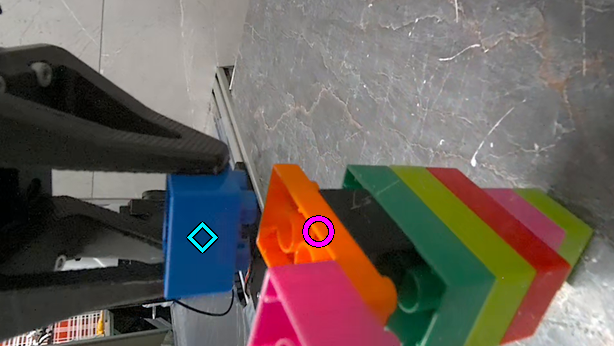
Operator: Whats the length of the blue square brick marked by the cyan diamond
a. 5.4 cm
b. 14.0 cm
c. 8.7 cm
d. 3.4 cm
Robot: d
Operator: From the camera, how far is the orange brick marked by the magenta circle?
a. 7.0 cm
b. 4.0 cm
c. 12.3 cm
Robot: c
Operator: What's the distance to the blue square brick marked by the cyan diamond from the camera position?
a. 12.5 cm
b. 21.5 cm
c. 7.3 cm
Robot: a
